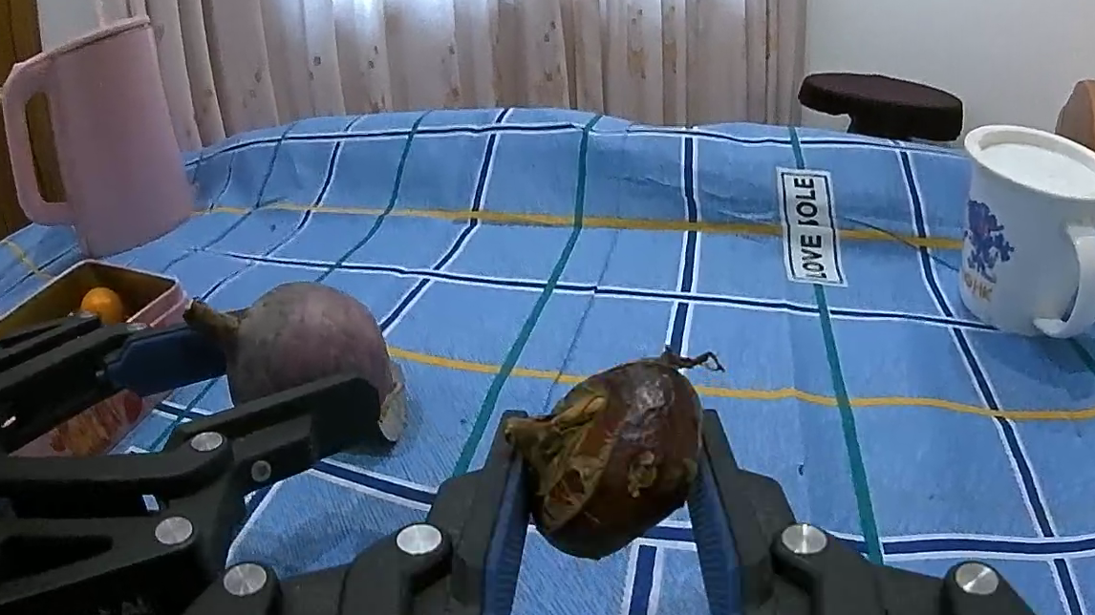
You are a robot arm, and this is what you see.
Suppose a toy car drives from the white mug straight to the photo's right side. Does it have to cross the middle of the photo? Answer in JSON. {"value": "no"}
Suppose scene points in front of the lens get negative z values. Which object's z is the minimum of the two, the white mug or the wrinkled brown fruit seen at (617, 455)? Answer in JSON. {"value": "the white mug"}
If the image were mirrored left-to-right, which side would the white mug be on relative to the wrinkled brown fruit seen at (617, 455), right or left? Answer in JSON. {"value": "left"}
Plotting raw top-origin pixel (x, y) centers on a standard y-up chart, which point sits nearer the chart's bottom, the wrinkled brown fruit seen at (617, 455) or the white mug? Answer in JSON. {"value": "the white mug"}
With two side-by-side cameras at this spot, which would have the bigger pixel offset between views: the wrinkled brown fruit seen at (617, 455) or the white mug? Answer in JSON. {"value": "the wrinkled brown fruit"}
